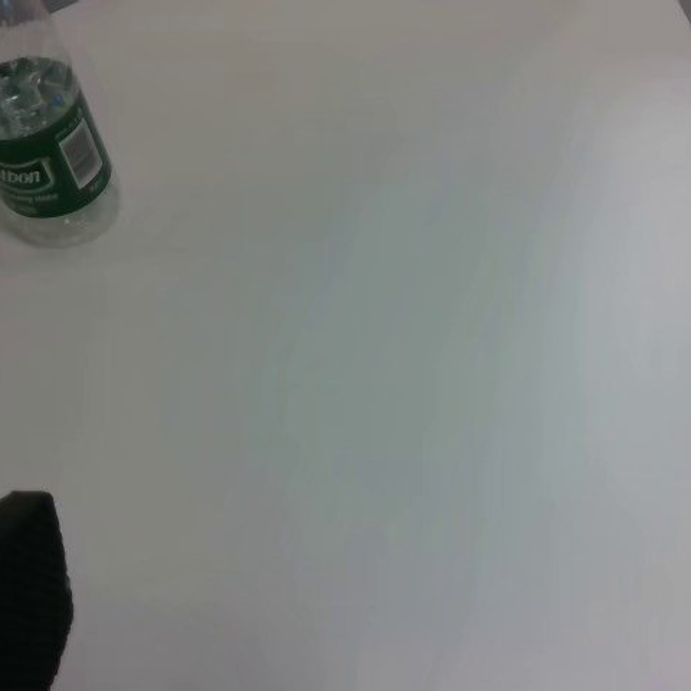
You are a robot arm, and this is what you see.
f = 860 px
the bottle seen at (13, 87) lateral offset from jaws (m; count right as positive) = -0.18
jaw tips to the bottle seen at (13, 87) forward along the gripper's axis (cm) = 31
